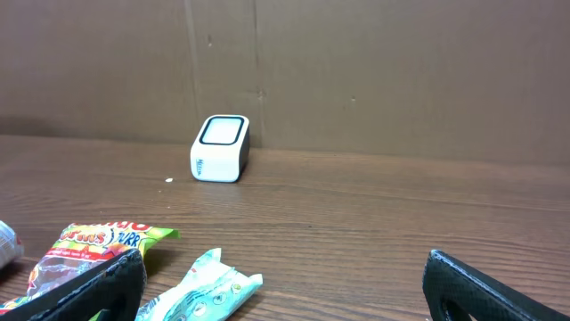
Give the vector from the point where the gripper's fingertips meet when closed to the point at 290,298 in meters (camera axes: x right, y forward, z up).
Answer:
(0.009, 0.205, -0.110)

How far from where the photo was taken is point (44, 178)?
54.4cm

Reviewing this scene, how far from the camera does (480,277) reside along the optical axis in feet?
0.234

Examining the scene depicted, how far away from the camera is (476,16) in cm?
49.0

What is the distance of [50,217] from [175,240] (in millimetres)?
217

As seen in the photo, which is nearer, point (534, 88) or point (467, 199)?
point (467, 199)

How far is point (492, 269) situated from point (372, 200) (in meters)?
0.176

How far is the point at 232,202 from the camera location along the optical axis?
18.12 inches

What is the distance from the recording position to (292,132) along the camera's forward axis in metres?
0.640

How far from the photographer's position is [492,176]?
1.715 ft

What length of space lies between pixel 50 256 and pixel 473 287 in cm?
37.5

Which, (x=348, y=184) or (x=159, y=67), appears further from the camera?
(x=159, y=67)

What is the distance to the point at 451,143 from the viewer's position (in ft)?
1.918

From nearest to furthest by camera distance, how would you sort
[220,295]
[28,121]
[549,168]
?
[220,295], [549,168], [28,121]

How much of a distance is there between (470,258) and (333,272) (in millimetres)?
169

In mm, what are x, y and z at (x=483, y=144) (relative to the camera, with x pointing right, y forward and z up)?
(402, 574, 29)

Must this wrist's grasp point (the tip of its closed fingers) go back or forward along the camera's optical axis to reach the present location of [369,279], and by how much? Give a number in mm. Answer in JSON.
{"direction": "forward", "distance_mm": 225}

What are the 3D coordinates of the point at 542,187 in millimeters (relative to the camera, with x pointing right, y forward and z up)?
(444, 488, -48)

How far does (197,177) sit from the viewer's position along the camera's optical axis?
1.717 feet

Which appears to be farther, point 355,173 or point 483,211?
point 355,173

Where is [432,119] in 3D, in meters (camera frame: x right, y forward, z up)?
(0.299, 0.573, 0.078)

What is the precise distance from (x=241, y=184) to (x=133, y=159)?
0.275 metres

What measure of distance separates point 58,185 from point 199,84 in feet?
1.078

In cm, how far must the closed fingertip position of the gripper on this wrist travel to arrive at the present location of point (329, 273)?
25.8

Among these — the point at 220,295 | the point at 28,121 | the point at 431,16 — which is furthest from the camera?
the point at 28,121

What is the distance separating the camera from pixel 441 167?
563mm

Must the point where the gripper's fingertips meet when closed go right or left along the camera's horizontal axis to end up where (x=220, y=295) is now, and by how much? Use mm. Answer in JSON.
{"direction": "left", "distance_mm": 56}
